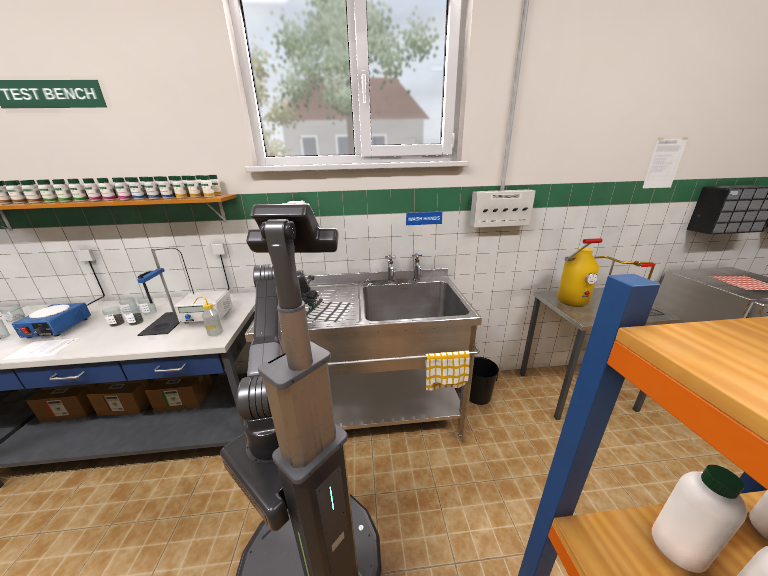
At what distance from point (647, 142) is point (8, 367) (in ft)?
12.027

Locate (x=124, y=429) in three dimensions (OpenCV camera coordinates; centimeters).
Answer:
(-157.7, 86.0, 176.5)

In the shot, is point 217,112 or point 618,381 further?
point 217,112

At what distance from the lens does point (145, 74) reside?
1478mm

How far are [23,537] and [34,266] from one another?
4.775 feet

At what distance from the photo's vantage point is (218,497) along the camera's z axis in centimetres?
158.0

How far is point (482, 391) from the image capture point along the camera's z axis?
6.796 feet

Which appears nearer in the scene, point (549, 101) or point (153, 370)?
point (153, 370)

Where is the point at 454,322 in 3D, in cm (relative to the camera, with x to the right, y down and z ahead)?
(36.6, 17.9, 150.8)

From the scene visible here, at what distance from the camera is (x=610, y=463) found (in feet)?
5.588

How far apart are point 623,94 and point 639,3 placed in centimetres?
41.7

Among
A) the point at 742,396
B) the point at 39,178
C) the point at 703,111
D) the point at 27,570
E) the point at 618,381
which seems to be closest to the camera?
the point at 742,396

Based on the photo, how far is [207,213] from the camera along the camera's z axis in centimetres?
176.3

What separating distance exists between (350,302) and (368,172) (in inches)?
31.28

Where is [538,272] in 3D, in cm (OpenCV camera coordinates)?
(113.9, -11.4, 214.1)

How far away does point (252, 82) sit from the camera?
161.0 centimetres

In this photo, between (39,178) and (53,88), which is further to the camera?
(39,178)

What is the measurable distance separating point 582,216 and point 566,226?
120mm

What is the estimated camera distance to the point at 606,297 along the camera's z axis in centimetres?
40.5

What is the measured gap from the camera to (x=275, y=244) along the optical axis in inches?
19.86

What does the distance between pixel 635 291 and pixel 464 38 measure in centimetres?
187.6

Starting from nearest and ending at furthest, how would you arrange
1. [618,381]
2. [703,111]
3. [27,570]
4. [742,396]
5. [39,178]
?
[742,396]
[618,381]
[27,570]
[39,178]
[703,111]

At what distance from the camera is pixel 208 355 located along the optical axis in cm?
142.6
